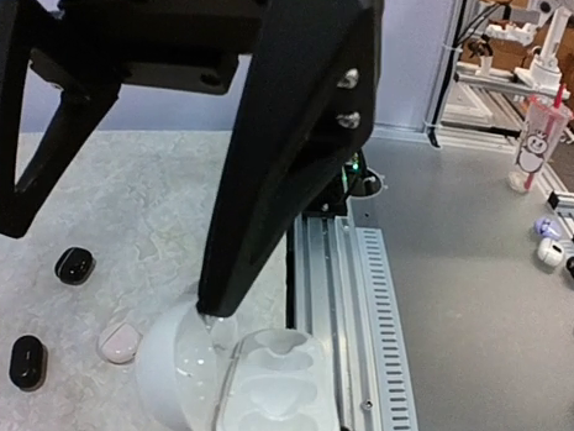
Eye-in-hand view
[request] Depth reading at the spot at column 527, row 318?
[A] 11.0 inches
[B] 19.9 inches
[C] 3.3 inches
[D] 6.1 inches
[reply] [B] 19.9 inches
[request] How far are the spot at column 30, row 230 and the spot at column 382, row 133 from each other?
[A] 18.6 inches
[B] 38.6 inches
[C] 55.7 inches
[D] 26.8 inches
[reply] [D] 26.8 inches
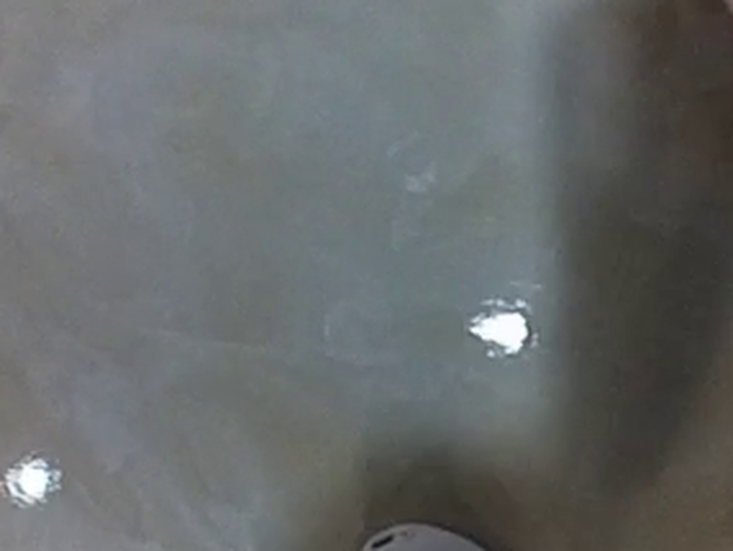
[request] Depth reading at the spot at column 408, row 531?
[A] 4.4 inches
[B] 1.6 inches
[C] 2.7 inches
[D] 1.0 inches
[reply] [A] 4.4 inches
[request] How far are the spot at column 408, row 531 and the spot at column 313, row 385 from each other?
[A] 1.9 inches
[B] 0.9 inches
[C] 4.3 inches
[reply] [B] 0.9 inches
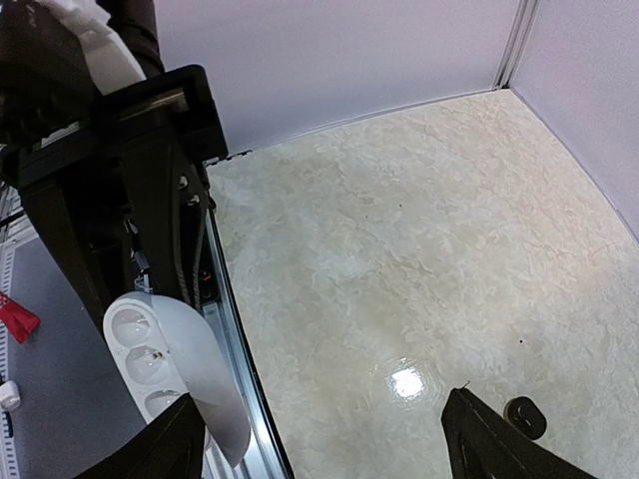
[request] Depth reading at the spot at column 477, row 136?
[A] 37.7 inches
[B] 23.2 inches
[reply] [B] 23.2 inches
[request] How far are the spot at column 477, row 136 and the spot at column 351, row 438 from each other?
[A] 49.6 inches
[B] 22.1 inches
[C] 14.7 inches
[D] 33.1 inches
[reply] [B] 22.1 inches
